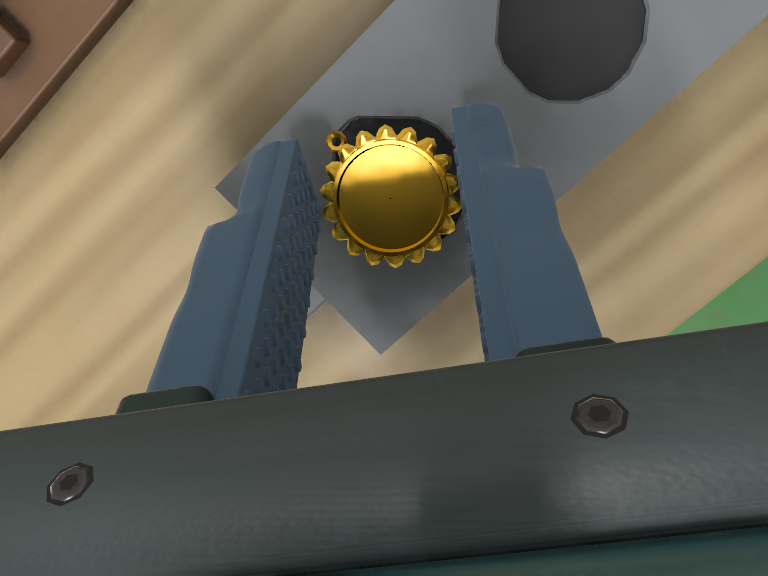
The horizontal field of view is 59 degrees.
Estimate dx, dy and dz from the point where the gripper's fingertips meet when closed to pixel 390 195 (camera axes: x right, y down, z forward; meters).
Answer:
(0.002, 0.007, 0.005)

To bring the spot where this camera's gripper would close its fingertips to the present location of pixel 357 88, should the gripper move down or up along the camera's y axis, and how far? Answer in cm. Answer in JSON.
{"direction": "up", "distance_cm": 2.1}

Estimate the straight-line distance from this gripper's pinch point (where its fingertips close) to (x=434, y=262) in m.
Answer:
0.036

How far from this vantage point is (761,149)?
7.37 inches

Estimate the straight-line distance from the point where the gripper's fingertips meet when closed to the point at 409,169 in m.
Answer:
0.007

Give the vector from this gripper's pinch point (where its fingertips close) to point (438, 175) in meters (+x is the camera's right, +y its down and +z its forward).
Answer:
(0.012, 0.003, 0.001)

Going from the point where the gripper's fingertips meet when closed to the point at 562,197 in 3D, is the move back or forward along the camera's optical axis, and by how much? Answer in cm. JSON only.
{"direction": "forward", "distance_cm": 4.5}

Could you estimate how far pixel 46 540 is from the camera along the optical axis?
6.2cm

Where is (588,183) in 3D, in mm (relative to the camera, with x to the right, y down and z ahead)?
(58, -30, 193)

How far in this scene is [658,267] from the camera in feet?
0.649

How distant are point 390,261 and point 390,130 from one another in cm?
3.0

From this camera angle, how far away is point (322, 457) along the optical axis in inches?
2.46

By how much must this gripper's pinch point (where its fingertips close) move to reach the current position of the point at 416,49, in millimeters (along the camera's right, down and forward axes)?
(8, -30, 13)

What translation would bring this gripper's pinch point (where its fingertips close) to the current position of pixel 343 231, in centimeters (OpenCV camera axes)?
(-0.9, 1.4, 0.7)

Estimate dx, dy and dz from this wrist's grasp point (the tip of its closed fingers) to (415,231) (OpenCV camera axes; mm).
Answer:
(8, 15, 6)

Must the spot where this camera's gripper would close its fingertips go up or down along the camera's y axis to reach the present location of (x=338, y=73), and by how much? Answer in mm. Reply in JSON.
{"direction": "up", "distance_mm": 25}

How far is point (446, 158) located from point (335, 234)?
0.100ft

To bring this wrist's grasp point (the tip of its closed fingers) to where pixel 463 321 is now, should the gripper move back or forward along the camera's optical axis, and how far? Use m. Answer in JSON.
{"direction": "forward", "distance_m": 0.056}

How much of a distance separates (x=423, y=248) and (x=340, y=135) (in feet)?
0.104

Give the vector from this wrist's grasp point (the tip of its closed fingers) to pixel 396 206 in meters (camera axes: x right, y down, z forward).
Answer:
(0.003, 0.009, 0.005)
